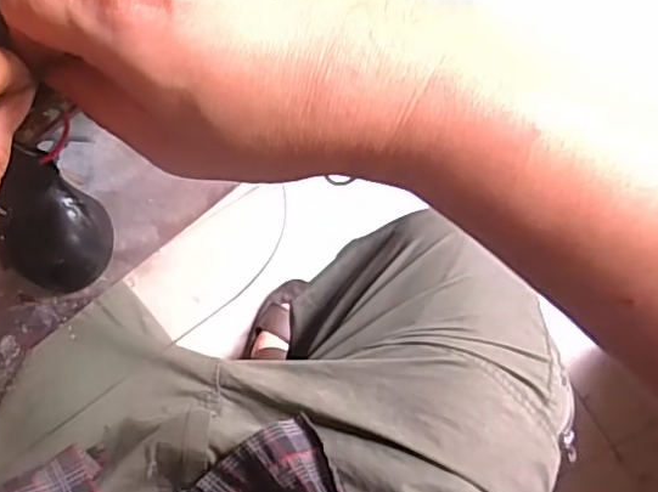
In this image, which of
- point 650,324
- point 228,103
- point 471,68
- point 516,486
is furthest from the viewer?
point 471,68

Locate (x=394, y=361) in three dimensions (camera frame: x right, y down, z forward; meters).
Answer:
(0.044, 0.090, 0.546)

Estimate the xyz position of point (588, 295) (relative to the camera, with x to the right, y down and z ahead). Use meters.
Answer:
(0.074, 0.016, 0.228)

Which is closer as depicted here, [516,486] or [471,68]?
[516,486]

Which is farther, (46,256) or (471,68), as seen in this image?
(471,68)

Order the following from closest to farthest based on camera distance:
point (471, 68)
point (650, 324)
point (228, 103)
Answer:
point (228, 103) < point (650, 324) < point (471, 68)

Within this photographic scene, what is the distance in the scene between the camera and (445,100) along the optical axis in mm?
206

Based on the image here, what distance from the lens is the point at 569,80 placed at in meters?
1.349

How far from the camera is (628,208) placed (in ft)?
0.692

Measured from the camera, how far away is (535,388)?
1.821 feet

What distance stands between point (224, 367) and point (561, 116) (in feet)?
3.306

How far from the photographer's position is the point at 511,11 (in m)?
1.286

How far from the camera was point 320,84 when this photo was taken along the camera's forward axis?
20.5 cm

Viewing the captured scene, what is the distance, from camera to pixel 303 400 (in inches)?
20.66

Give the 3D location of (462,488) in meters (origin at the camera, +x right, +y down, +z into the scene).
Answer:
(0.085, 0.168, 0.496)

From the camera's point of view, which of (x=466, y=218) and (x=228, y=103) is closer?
(x=228, y=103)

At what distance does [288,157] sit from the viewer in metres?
0.218

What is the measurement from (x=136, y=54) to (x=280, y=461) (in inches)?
13.30

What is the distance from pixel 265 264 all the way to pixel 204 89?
2.947 feet

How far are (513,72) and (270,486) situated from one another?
3.407ft

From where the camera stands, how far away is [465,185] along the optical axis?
21.5cm

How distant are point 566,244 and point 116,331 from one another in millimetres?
429

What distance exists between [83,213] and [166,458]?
7.64 inches
